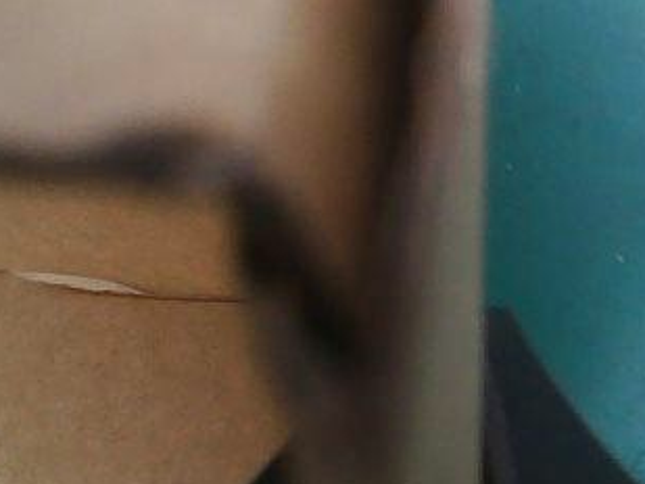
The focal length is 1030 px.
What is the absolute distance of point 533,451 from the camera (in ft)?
0.290

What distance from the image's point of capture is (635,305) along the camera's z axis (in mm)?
275

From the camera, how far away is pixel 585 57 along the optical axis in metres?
0.271

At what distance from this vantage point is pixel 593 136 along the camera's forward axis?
27.3 centimetres

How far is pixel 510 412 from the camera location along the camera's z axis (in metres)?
0.095

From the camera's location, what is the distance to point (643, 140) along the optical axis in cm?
26.9

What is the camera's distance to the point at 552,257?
0.281 metres

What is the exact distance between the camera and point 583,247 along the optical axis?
27.8 centimetres
